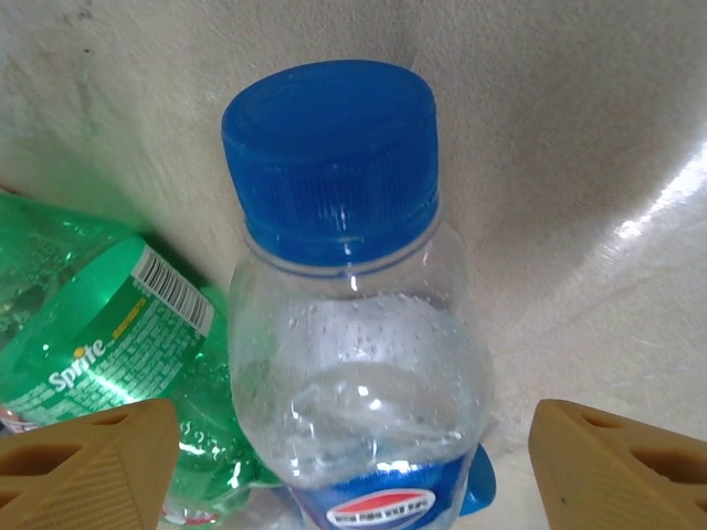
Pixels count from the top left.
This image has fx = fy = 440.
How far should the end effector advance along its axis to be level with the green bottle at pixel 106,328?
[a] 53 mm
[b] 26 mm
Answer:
[b] 26 mm
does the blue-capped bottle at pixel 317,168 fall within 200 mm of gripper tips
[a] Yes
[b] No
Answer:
[a] Yes
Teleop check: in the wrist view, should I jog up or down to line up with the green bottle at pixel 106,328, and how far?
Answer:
Up: 4 mm
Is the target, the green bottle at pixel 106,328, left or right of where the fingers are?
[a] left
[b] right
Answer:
[a] left
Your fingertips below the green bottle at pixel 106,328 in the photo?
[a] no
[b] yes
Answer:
[b] yes
